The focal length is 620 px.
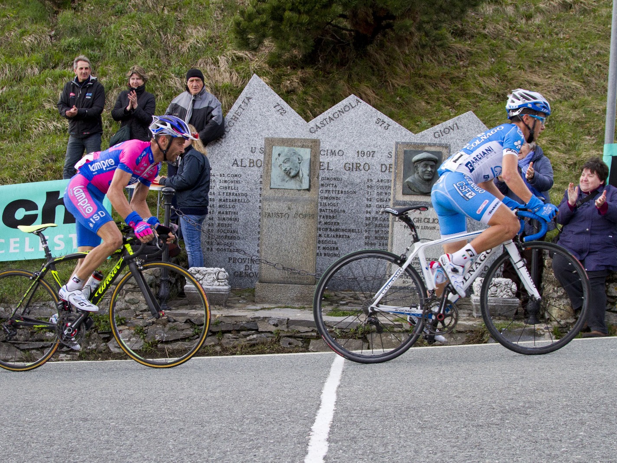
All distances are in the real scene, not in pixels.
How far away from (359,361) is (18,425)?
8.37 ft

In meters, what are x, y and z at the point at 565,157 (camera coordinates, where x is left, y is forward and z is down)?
(-5.25, 12.73, -1.52)

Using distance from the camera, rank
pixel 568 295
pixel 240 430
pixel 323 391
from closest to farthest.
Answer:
pixel 240 430
pixel 323 391
pixel 568 295

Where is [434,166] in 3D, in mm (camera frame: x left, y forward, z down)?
(-1795, 8877, -932)

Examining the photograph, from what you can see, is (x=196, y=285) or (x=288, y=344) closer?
(x=196, y=285)

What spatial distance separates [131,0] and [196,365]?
1478cm

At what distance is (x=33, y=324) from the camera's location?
557 centimetres

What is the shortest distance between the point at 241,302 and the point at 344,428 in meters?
5.09

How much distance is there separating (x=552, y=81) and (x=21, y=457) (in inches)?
629

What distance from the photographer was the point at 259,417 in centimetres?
372

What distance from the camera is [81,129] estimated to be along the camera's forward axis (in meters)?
9.44

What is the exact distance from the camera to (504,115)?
46.8 ft

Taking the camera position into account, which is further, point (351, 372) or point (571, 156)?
point (571, 156)

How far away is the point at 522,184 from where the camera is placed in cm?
489

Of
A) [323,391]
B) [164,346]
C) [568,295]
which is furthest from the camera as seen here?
[164,346]

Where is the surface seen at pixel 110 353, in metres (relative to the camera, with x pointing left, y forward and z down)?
(2.26, 7.09, 1.39)

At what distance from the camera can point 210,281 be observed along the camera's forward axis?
26.2ft

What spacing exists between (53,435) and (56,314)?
2157 mm

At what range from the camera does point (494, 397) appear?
13.0 ft

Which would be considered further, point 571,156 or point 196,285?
point 571,156

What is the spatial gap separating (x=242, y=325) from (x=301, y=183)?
2210mm

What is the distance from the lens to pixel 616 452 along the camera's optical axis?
304 centimetres

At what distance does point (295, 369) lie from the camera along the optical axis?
528cm
